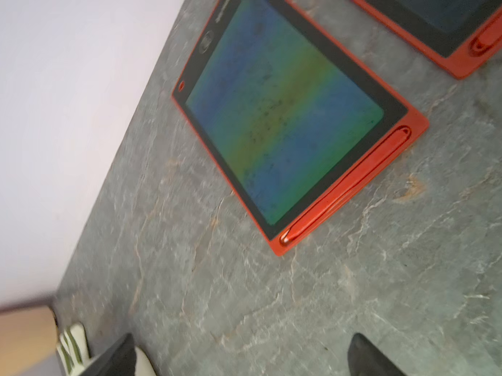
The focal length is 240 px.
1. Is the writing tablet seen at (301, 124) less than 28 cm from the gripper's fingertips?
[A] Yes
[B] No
A
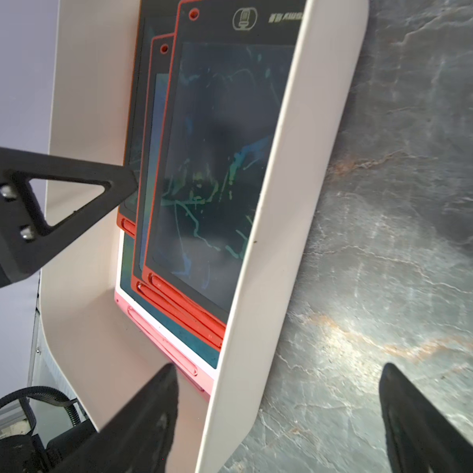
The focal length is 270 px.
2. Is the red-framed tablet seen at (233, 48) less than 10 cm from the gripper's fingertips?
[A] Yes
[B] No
B
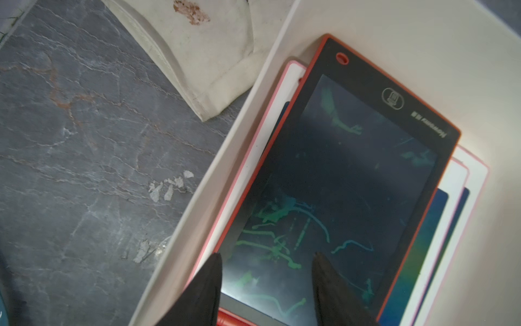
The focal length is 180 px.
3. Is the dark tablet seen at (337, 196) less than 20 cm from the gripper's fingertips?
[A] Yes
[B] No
A
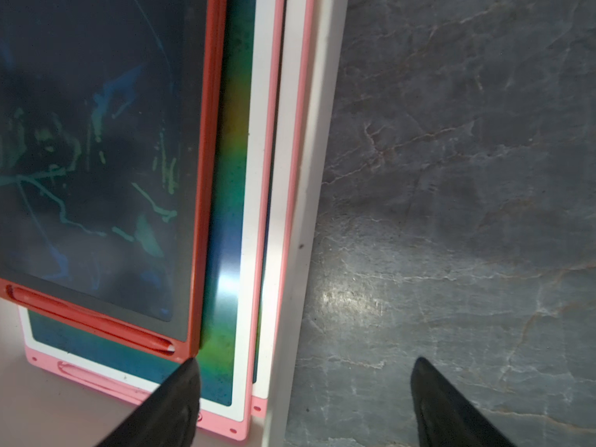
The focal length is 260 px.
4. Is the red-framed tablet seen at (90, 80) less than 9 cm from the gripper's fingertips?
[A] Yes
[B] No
B
